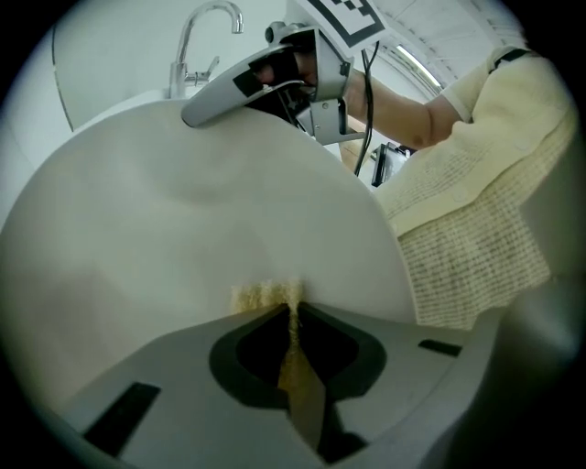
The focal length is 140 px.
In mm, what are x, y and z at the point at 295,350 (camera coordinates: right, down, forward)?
(2, 95, 95)

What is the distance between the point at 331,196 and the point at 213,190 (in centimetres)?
11.4

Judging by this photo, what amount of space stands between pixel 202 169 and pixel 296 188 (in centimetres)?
10.2

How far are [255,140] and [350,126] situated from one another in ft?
0.343

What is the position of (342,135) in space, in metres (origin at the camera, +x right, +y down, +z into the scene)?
(0.053, -0.106, 0.124)

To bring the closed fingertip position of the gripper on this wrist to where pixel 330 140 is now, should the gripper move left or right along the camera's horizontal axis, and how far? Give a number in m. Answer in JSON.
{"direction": "right", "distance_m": 0.032}

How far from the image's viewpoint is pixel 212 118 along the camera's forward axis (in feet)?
0.322

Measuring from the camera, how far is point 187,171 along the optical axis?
12.1 centimetres

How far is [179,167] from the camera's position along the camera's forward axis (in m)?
0.116

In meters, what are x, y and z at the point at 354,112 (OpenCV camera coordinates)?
(0.072, -0.141, 0.121)

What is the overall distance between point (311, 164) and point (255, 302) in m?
0.131

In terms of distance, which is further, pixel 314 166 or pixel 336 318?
pixel 314 166

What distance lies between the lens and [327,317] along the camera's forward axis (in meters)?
0.075

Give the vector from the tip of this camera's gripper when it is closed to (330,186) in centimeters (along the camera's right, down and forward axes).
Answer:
(2.4, -9.5, 0.2)

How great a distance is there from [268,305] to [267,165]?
12.5 centimetres

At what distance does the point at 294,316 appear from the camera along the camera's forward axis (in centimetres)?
9.9

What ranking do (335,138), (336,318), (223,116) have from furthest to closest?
(335,138)
(223,116)
(336,318)

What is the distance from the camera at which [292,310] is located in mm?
101

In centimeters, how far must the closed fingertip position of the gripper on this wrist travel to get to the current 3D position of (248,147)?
14.7

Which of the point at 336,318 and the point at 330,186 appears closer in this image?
the point at 336,318

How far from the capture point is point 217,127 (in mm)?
105

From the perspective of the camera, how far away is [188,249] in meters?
0.113

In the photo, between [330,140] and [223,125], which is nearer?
[223,125]

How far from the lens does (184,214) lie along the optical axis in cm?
12.0

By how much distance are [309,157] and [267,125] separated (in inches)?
2.00

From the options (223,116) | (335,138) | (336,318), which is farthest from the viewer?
(335,138)
